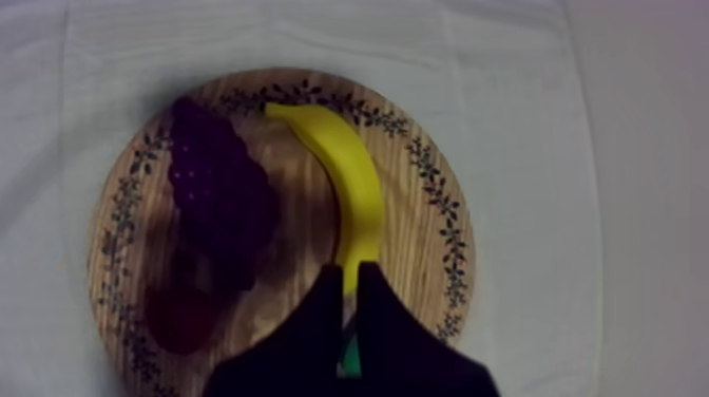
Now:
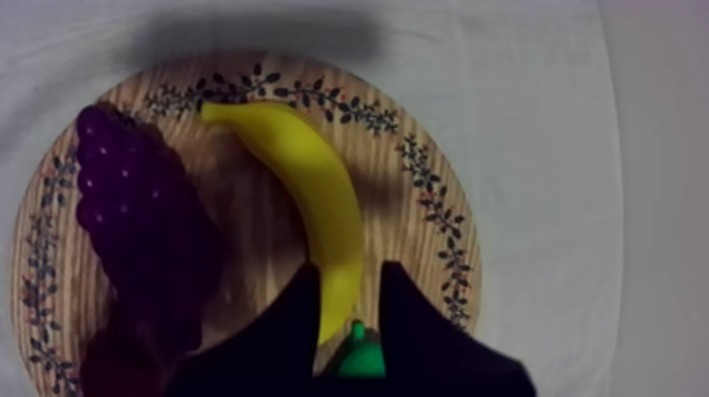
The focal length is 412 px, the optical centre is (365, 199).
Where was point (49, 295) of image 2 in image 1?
[125, 245]
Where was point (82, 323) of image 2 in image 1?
[151, 270]
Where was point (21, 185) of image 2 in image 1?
[112, 156]
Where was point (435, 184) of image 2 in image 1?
[436, 176]
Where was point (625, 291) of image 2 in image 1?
[607, 286]
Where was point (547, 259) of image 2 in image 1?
[531, 247]
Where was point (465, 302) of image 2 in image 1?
[463, 274]
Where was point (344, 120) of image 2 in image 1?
[367, 124]
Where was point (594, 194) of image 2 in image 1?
[571, 196]
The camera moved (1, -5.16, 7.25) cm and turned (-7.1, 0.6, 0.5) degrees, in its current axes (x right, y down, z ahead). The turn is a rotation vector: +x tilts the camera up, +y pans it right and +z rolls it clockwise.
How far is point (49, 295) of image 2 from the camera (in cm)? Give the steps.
In image 1: (125, 245)
Lens distortion: too large to triangulate
Depth by eye ≈ 17.7 cm
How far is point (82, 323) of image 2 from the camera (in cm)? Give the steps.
In image 1: (151, 270)
Lens distortion: too large to triangulate
Depth by eye ≈ 18.6 cm
